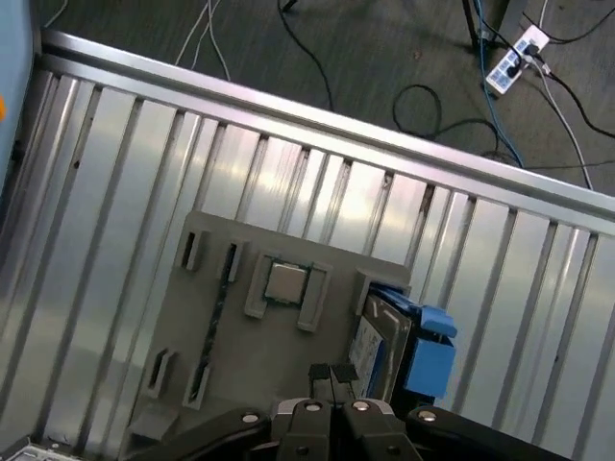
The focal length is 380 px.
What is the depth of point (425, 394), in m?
0.188
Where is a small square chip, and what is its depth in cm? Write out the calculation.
Location: (285, 281)
Edges: (281, 301), (291, 264)
Apparent size = √((291 − 281)² + (301 − 264)²) = 38 px
Actual size ≈ 3.3 cm
Depth = focal length × actual size ÷ apparent size = 380 × 3.3 ÷ 38 = 33.0 cm
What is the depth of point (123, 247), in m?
0.346
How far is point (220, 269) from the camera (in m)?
0.316
